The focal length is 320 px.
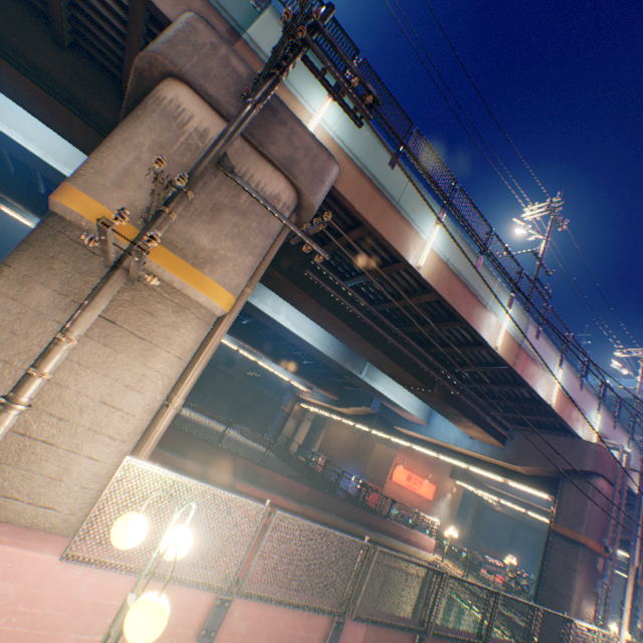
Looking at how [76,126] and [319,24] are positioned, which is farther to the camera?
[76,126]

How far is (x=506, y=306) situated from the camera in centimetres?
1285

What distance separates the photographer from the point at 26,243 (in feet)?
15.8

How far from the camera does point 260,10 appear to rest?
7.60m

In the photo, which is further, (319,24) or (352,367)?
(352,367)

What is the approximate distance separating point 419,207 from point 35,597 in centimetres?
1144

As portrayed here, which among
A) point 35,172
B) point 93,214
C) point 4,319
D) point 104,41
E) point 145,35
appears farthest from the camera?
point 35,172

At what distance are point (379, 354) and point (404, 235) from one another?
19.6ft

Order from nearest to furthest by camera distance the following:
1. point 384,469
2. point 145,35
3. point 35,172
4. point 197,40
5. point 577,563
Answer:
point 197,40 < point 145,35 < point 577,563 < point 35,172 < point 384,469

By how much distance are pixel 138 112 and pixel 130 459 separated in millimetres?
5714

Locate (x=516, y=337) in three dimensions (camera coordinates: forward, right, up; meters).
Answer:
(13.25, 8.05, -0.64)

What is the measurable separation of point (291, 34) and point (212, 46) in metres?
2.81

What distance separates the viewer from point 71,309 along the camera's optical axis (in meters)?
5.00

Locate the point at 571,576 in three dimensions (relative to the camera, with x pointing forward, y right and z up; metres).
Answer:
(14.20, 11.03, -11.25)

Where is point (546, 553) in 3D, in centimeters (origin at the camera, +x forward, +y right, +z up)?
(1530, 1068, -1102)

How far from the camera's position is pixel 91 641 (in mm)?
3787

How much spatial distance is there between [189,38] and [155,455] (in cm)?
1382

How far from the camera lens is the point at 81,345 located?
505 centimetres

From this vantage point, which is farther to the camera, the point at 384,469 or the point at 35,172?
the point at 384,469

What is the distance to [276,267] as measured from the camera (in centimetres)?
1141

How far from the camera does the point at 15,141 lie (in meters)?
12.0

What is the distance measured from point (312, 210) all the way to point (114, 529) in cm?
665

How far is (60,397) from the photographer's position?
4887 millimetres
